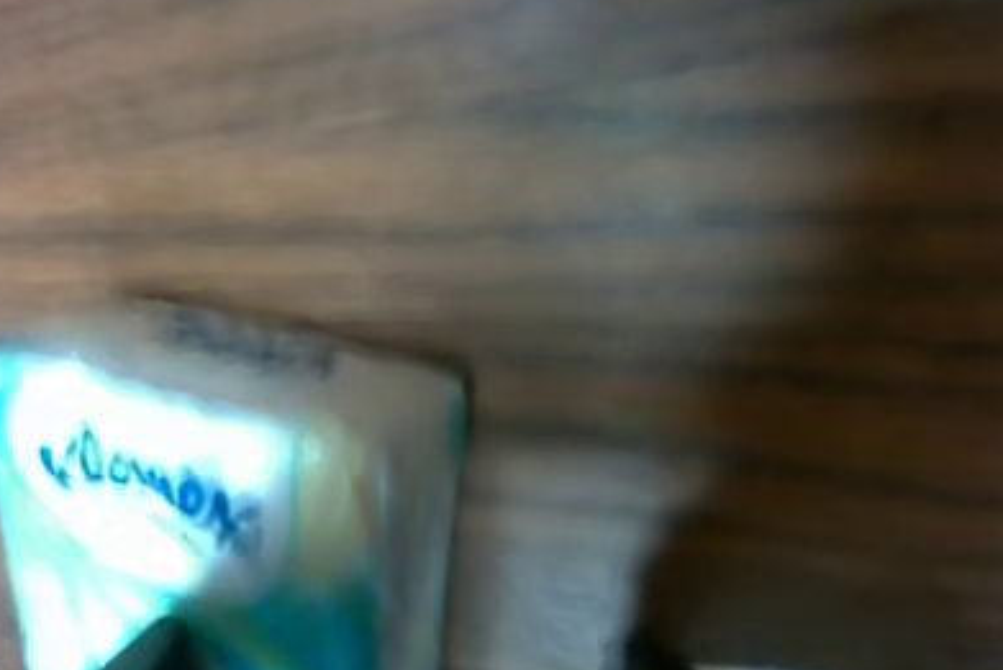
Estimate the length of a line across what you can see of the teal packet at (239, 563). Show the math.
Real size ≈ 5.4 cm
Edge pixels: (6, 563), (445, 563)
Size in the image = 445 - 6 = 439 px
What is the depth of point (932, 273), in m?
0.075
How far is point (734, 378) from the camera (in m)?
0.085
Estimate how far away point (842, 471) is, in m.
0.084
